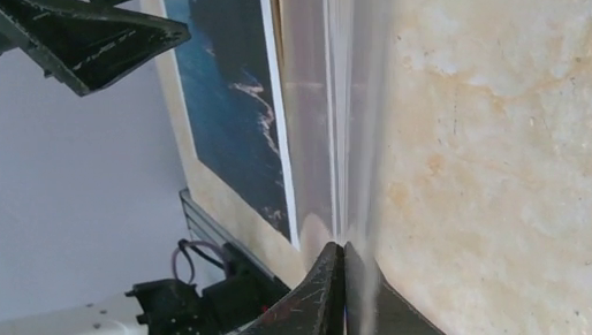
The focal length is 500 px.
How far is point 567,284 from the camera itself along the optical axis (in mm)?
214

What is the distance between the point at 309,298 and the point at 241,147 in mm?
444

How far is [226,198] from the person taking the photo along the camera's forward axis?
659 mm

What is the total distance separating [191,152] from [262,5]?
375 millimetres

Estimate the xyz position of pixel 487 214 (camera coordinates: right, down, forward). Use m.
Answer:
(0.100, 0.024, 0.248)

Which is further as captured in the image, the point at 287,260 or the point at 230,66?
the point at 287,260

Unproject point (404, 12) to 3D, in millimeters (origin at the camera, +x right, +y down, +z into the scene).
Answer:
(58, -82, 259)

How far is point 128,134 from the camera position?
2.712 feet

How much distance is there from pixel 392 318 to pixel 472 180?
0.18m

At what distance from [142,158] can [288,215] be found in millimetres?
447

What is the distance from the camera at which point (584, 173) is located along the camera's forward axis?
0.19m

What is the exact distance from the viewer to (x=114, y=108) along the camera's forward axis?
0.81 m

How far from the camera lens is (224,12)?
46.6cm

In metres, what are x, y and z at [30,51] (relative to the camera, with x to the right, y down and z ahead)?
(-0.169, -0.075, 0.345)

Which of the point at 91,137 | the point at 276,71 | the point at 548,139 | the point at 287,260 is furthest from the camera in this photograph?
the point at 91,137

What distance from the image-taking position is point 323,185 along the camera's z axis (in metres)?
0.41

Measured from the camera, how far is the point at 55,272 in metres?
0.83

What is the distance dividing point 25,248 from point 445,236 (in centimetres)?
71.7

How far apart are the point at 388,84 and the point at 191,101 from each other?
408 millimetres

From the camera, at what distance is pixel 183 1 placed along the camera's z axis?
1.827 ft

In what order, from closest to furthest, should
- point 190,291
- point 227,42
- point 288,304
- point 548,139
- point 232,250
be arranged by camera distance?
point 288,304
point 548,139
point 227,42
point 190,291
point 232,250

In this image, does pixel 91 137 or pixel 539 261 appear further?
pixel 91 137
